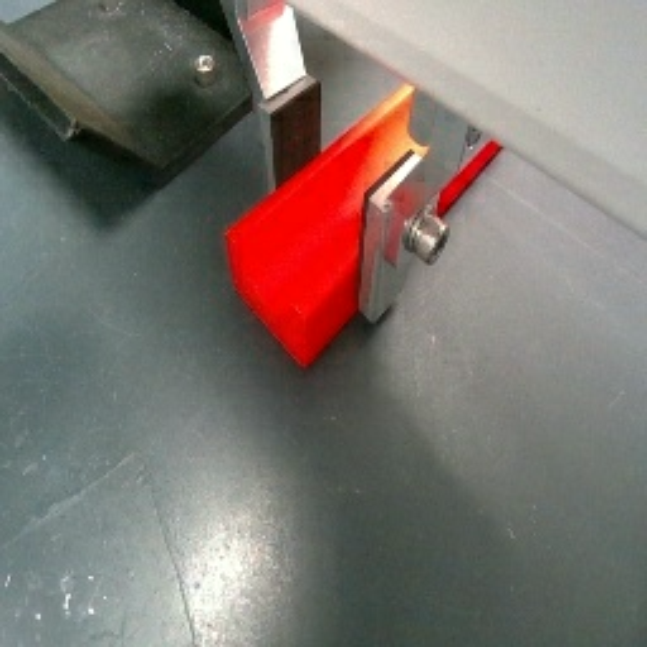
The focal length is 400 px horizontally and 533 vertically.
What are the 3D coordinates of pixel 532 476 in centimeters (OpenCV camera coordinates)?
(6.9, 3.7, 12.5)

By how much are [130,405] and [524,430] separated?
130mm

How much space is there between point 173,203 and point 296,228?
57 mm

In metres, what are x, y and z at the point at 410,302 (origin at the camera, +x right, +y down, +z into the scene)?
(0.036, -0.006, 0.150)

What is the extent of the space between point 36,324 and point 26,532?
5.4 centimetres

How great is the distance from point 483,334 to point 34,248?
172mm

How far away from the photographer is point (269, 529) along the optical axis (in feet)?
0.373

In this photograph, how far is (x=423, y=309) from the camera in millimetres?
149

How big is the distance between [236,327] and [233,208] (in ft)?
0.144

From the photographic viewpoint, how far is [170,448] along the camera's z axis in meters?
0.121

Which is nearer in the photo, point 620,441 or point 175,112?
point 620,441

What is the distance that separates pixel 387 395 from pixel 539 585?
5.9 cm

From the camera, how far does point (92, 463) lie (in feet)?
0.387

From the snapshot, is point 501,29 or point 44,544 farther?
point 44,544

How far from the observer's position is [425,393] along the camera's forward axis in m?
0.135

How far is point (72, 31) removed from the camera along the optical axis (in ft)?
0.649

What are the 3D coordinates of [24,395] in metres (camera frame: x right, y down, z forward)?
(-0.094, 0.017, 0.125)

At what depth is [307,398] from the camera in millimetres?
131

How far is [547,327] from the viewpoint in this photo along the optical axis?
0.488 feet

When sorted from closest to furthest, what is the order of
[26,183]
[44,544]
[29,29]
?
1. [44,544]
2. [26,183]
3. [29,29]

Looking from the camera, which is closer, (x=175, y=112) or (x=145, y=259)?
(x=145, y=259)

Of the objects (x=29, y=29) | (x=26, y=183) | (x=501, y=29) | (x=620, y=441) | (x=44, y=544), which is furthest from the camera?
(x=29, y=29)

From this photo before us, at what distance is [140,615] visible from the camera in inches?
4.05
